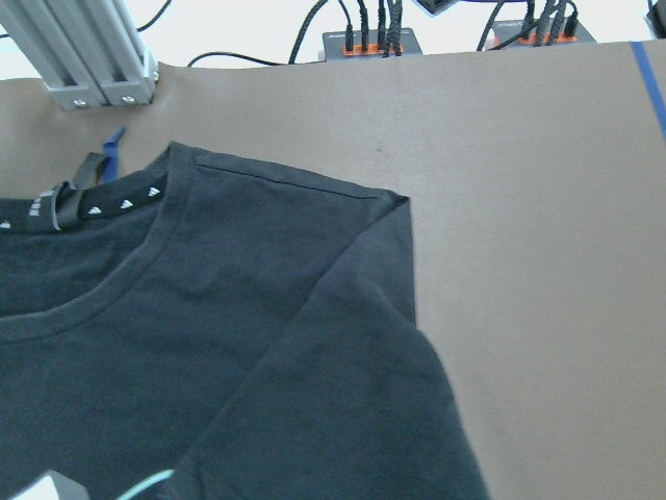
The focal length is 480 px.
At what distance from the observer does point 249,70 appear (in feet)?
1.18

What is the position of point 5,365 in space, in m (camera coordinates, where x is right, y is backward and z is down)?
(-0.191, -0.279, 0.068)

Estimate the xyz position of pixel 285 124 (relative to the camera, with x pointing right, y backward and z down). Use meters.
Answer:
(-0.035, -0.346, -0.089)

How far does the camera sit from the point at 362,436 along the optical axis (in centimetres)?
27.1

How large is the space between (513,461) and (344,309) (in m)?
0.13

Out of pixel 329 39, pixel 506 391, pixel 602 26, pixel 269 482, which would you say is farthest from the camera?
pixel 602 26

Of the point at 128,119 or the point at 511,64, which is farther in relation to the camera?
the point at 511,64

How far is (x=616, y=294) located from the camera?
0.31m

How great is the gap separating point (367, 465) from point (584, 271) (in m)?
0.19

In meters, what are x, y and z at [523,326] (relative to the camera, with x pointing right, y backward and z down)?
(0.119, -0.302, 0.049)

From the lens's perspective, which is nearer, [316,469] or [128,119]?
[316,469]

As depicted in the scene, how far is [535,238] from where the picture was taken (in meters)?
0.32

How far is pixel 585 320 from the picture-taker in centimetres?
30.4

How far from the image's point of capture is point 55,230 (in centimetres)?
30.7

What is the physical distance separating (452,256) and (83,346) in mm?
234

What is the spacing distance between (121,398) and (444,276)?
21.0 centimetres

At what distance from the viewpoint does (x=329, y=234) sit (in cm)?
31.4

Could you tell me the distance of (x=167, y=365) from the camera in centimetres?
28.6

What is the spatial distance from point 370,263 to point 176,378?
0.447 ft

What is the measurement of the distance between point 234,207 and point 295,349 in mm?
102

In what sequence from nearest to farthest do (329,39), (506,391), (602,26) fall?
(506,391) → (329,39) → (602,26)

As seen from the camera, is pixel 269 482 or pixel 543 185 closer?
pixel 269 482

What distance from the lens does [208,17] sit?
512mm
